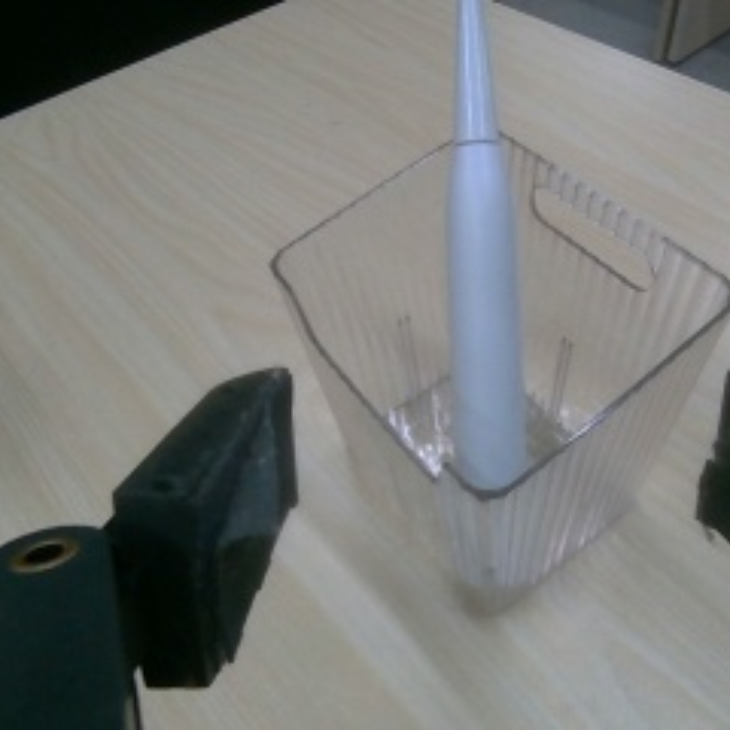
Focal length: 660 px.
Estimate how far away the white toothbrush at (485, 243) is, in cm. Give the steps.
True size ≈ 1.9 cm
Endpoints: (450, 245), (514, 243)
Apparent size = √((514 − 450)² + (245 − 243)²) = 64 px
Distance from the camera = focal length × true size / apparent size = 660 × 1.9 / 64 = 19.6 cm
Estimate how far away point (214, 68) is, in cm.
49.4
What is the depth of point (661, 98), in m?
0.436
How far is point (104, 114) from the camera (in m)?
0.462
